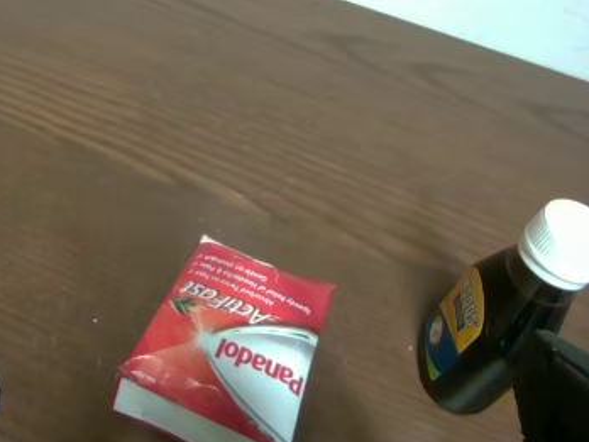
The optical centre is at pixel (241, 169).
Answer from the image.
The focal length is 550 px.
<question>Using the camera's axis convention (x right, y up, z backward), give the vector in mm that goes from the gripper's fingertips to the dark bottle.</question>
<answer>[108, -21, -128]</answer>
